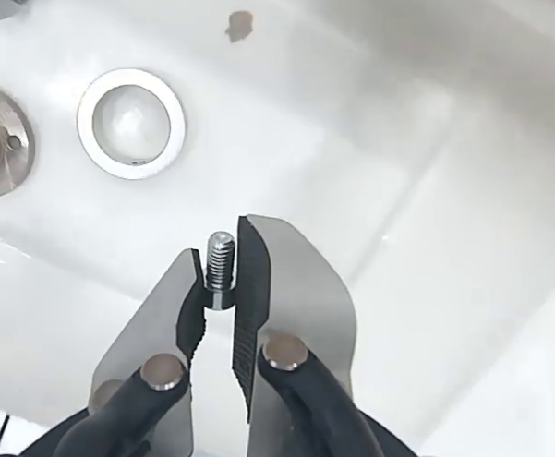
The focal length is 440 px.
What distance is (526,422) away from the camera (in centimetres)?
31.9

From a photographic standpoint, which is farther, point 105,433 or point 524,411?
point 524,411

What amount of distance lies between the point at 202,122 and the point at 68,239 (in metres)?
0.10

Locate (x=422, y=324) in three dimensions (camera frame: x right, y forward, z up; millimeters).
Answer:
(88, 280, -61)

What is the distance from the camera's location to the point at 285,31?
0.21 meters

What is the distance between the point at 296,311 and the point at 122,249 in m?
0.18

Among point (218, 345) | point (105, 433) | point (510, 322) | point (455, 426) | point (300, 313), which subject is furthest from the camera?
point (455, 426)

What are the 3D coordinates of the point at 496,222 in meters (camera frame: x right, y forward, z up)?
(0.092, 0.193, 0.001)

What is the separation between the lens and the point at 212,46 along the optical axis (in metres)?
0.21

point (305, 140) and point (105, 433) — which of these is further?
point (305, 140)

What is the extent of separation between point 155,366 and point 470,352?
0.451 ft

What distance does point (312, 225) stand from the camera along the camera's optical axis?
0.828 feet

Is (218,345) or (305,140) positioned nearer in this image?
(305,140)

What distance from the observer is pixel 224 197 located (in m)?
0.24

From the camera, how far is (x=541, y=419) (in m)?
0.32

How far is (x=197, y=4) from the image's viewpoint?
8.08 inches

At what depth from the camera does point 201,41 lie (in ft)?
0.70

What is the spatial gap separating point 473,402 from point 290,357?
0.907 ft

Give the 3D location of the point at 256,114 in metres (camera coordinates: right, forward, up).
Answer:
(-0.012, 0.228, 0.056)

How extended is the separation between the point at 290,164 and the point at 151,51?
0.09 metres

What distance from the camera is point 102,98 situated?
21.8 centimetres

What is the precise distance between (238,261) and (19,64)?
0.18 m

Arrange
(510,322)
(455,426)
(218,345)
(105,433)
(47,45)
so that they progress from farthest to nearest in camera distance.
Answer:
(455,426)
(218,345)
(47,45)
(510,322)
(105,433)
